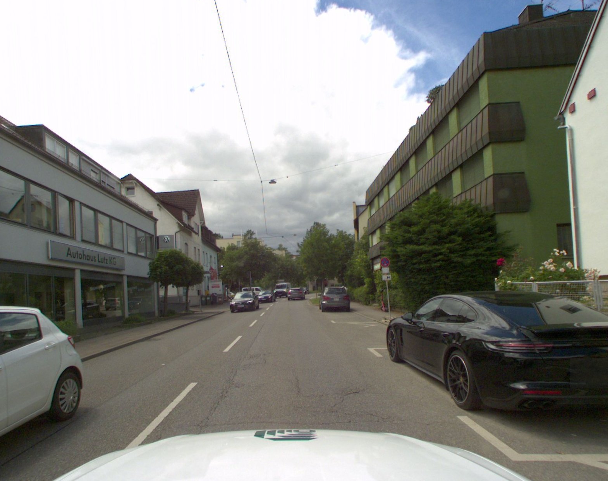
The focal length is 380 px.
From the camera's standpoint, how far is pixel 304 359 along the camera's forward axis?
25.1ft

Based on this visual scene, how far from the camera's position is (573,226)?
1172 centimetres

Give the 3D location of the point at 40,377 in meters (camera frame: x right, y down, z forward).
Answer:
(-2.98, 1.52, 3.90)

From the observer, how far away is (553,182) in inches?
632

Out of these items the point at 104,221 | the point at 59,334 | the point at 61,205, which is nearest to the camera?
the point at 59,334

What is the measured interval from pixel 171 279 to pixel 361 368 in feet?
57.5

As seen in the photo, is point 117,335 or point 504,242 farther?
point 504,242

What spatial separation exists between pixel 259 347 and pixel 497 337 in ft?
20.6

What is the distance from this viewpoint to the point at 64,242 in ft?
53.6

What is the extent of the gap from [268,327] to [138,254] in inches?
594

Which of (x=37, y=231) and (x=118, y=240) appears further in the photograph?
(x=118, y=240)

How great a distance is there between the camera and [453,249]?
15093mm

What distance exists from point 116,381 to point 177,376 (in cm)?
106

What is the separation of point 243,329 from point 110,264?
11.3 m

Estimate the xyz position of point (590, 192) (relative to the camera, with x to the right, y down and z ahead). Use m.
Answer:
(7.89, -1.23, 11.19)

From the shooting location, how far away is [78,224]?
58.5 feet

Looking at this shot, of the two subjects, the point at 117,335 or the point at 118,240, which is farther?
the point at 118,240

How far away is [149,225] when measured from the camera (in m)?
27.6

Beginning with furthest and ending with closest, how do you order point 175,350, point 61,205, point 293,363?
point 61,205
point 175,350
point 293,363

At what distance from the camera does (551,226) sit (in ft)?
51.7

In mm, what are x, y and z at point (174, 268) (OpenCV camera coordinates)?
(-7726, 1635, 21682)

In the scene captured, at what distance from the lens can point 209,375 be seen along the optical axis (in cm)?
635

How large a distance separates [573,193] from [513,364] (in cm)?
1011
